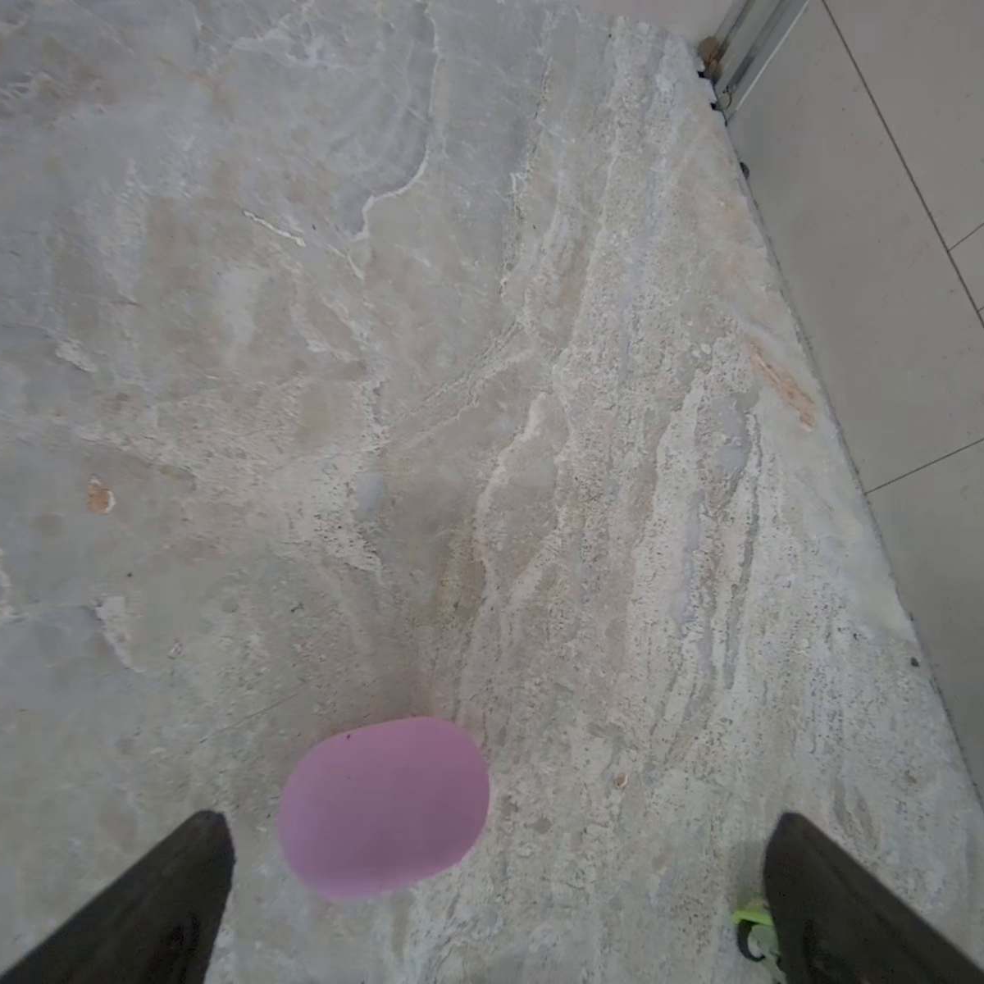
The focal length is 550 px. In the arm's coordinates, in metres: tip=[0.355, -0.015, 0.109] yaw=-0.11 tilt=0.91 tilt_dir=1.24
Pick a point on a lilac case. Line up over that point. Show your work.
Lilac case: pixel (384, 809)
Spot straight below the gripper: (423, 815)
Gap right in the picture ≈ -0.011 m
Gap up in the picture ≈ 0.002 m
Picture right, in the arm's axes = (cos(yaw), sin(yaw)) = (cos(-0.11), sin(-0.11)) = (0.994, -0.110)
Picture up, in the arm's axes = (-sin(yaw), cos(yaw)) = (0.110, 0.994)
Move = gap right × picture right + gap up × picture up = -0.011 × (0.994, -0.110) + 0.002 × (0.110, 0.994) = (-0.011, 0.003) m
New position = tip + move = (0.355, -0.015) + (-0.011, 0.003) = (0.344, -0.012) m
Length of the move = √((-0.011)² + 0.003²) = 0.011 m
Lined up already (within 0.02 m)? 0.011 < 0.02, so yes
